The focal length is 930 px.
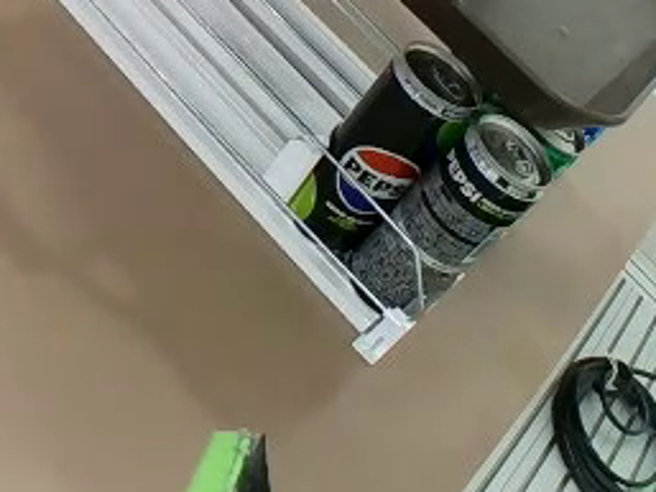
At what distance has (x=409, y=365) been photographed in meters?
0.570

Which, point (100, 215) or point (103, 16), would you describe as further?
point (103, 16)

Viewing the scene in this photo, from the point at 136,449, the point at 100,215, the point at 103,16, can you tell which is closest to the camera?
the point at 136,449

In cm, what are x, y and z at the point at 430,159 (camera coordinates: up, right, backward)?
(4.8, 5.7, -51.4)

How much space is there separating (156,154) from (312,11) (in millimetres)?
248

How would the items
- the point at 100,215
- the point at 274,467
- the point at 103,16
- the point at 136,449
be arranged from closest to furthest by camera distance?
1. the point at 136,449
2. the point at 274,467
3. the point at 100,215
4. the point at 103,16

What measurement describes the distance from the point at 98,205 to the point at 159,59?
0.141 meters

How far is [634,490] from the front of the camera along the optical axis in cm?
82.8

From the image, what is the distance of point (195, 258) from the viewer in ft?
1.740

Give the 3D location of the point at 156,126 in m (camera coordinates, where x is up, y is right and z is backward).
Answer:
(0.075, -0.109, -0.578)

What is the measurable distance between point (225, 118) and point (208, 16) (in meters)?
0.106

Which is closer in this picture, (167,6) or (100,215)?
(100,215)

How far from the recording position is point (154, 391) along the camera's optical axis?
1.513 feet

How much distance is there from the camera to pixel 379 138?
1.677 feet

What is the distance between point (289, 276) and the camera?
1.844ft

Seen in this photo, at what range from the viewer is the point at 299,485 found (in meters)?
0.473

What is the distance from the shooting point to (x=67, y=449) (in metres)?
0.415

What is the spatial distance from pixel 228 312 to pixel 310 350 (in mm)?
53

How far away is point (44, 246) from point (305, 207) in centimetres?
16.1

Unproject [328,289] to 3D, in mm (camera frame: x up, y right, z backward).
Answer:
(-27, 0, -567)

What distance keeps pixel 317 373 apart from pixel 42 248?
17.0 centimetres

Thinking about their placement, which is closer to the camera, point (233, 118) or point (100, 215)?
point (100, 215)

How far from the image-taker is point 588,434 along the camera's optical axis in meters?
0.822
